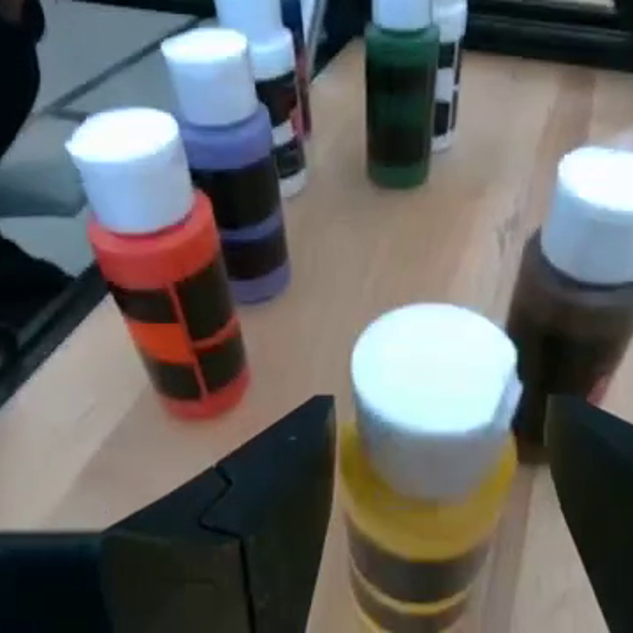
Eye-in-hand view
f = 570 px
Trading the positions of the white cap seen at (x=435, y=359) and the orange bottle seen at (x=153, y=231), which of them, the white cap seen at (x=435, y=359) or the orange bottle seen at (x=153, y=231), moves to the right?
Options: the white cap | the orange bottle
the orange bottle
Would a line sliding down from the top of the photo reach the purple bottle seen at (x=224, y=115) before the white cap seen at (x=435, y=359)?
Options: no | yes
yes
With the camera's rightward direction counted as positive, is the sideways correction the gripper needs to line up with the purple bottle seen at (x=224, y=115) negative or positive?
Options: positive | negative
negative
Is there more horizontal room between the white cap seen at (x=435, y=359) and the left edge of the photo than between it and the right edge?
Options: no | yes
yes
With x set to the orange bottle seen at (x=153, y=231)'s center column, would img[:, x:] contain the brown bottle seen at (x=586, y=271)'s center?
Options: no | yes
yes
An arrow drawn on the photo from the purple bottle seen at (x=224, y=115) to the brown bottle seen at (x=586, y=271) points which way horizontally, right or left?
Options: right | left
right
